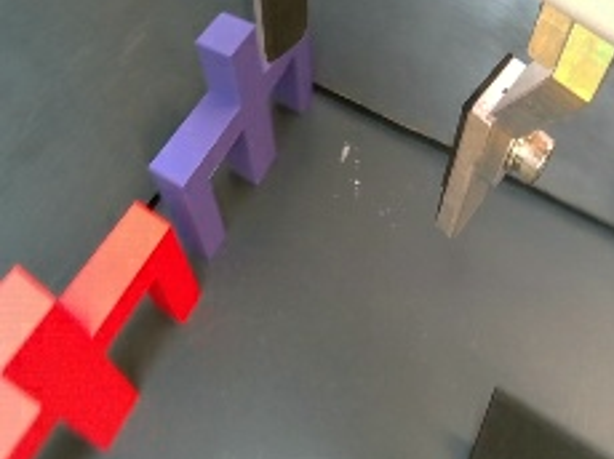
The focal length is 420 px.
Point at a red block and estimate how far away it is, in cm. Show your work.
Pixel: (142, 252)
Opposite edges: (97, 253), (183, 321)
Span in pixels = √((183 − 97)² + (321 − 253)²) = 110 px
True span ≈ 7.0 cm
Distance = focal length × true span / span in pixels = 420 × 7.0 / 110 = 26.7 cm
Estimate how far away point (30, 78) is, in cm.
29.3
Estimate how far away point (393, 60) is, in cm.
37.0
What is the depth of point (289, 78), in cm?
37.3
